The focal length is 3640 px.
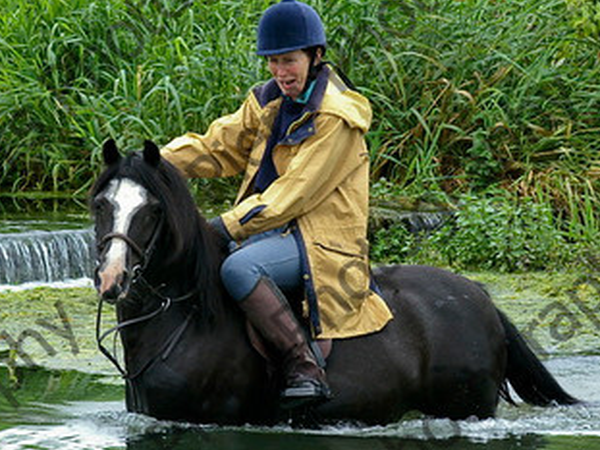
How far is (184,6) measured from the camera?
3000 cm

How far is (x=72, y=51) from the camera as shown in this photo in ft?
97.0

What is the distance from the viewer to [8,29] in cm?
2955

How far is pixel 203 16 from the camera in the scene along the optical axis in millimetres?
30263

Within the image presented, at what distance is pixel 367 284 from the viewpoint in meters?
14.4

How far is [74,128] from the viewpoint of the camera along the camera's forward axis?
28412mm

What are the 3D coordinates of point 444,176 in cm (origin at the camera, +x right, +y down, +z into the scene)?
(106, -35, 2668)

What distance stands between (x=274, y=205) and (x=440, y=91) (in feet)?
46.1

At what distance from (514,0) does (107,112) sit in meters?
3.86

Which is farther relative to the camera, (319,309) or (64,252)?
(64,252)

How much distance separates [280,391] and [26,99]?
14362 mm

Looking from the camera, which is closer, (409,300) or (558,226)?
(409,300)

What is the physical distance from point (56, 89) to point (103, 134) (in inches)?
45.2

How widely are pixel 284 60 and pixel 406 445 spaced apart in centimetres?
171

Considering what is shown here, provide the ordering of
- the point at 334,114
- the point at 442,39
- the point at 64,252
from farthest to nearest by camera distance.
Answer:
the point at 442,39, the point at 64,252, the point at 334,114

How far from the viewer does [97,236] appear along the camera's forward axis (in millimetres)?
13258

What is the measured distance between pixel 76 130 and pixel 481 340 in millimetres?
13659

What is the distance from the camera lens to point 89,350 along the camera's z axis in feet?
60.7

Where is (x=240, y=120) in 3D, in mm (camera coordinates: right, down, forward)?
(-236, -411, 14378)

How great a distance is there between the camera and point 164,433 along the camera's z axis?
14.4m

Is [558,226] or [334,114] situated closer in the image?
[334,114]

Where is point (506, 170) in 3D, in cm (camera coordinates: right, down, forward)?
(155, -40, 2732)

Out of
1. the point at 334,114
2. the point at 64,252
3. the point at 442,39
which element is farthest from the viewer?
the point at 442,39
